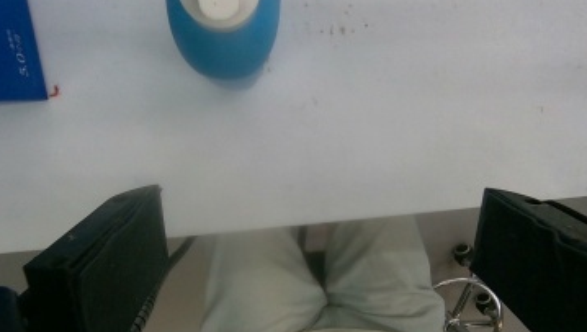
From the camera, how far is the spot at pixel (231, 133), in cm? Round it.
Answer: That's 33 cm.
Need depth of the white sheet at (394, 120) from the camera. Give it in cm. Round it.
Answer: 35 cm or so.
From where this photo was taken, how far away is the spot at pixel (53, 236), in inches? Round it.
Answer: Around 13 in.
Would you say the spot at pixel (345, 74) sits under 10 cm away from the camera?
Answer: No.
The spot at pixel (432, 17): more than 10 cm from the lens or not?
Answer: Yes.
